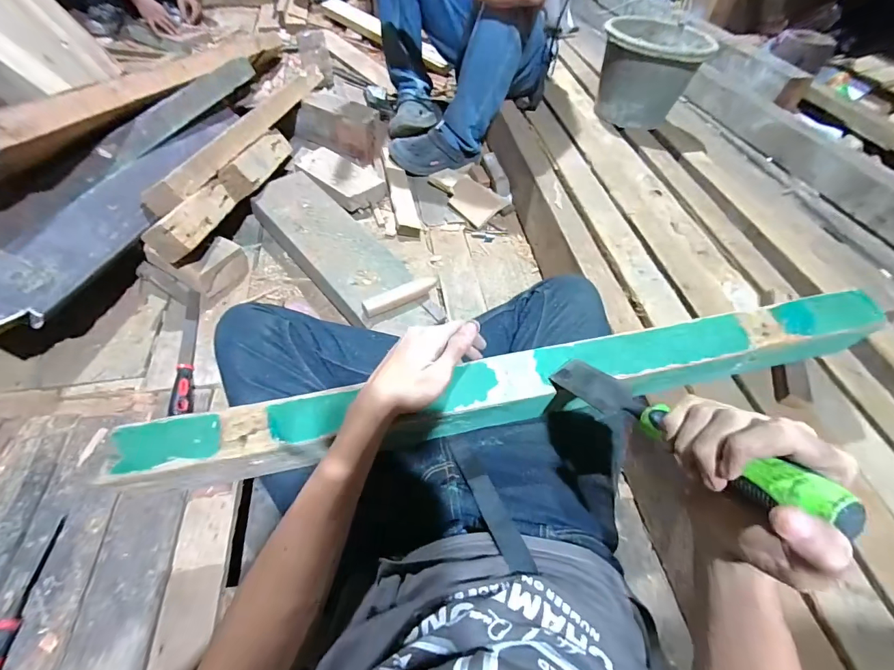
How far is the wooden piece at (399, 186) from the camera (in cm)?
105.6
